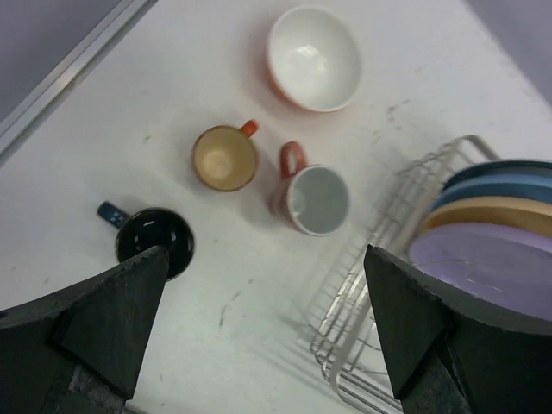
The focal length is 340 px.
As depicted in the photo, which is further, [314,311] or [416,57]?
[416,57]

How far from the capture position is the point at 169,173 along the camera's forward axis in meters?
0.357

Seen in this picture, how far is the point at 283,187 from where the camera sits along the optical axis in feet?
1.119

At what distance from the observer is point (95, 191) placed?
1.091ft

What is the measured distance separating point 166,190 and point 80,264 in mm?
109

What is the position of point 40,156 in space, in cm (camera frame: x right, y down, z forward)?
(-22.9, -5.1, 31.7)

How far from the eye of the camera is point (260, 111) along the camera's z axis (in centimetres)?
39.4

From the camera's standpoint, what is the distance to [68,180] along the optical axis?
325mm

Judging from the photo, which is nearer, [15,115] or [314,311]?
[15,115]

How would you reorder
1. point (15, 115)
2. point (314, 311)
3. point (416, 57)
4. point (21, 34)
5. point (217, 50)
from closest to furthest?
1. point (21, 34)
2. point (15, 115)
3. point (217, 50)
4. point (314, 311)
5. point (416, 57)

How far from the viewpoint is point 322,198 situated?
0.367 m

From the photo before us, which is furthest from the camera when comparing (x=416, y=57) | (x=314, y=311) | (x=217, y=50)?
(x=416, y=57)

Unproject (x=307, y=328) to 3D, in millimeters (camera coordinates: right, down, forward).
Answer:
(32, 145, 410)

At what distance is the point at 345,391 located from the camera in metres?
0.421

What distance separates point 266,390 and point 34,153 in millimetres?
349

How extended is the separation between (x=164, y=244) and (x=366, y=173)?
0.906ft

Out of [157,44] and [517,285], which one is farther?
[517,285]

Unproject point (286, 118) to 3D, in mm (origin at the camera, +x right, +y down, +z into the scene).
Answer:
(6, -110, 406)

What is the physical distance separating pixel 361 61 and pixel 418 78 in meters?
0.146

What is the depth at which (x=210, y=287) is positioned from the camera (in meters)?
0.371

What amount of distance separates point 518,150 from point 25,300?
69.8cm

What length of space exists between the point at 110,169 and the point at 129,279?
26.2 centimetres

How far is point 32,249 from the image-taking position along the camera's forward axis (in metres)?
0.313
